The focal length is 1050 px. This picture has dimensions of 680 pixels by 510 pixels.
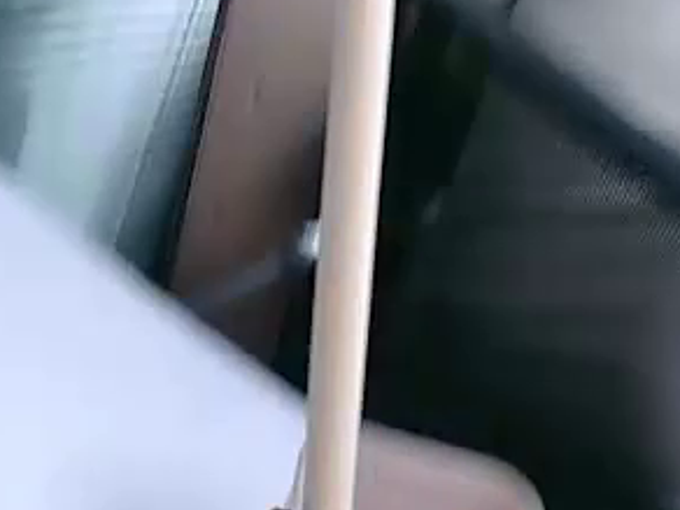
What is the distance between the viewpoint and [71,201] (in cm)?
119.2

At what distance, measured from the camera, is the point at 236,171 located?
1301 millimetres

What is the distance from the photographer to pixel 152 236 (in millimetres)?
1329

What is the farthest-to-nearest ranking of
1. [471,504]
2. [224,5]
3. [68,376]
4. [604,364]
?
[224,5]
[604,364]
[68,376]
[471,504]

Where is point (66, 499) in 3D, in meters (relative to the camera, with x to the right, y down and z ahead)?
(-0.117, 0.105, 0.444)

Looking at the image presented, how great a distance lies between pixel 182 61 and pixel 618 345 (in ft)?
2.280

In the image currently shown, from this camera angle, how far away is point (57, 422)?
1.562ft

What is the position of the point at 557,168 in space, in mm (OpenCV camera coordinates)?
(134, -53, 652)

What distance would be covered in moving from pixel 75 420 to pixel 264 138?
85.2cm

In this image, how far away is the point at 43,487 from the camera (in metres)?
0.444

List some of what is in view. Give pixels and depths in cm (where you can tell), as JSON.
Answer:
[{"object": "wooden chopstick", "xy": [352, 164]}, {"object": "basket", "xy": [492, 494], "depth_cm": 30.9}]

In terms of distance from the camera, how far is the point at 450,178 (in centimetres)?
72.1

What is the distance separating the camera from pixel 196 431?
0.507m

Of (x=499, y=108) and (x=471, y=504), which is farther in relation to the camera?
(x=499, y=108)

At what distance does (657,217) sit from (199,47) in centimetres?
71.6

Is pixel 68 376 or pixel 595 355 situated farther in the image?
pixel 595 355

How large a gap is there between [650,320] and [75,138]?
706mm

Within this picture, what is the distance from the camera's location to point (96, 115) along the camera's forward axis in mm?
1157
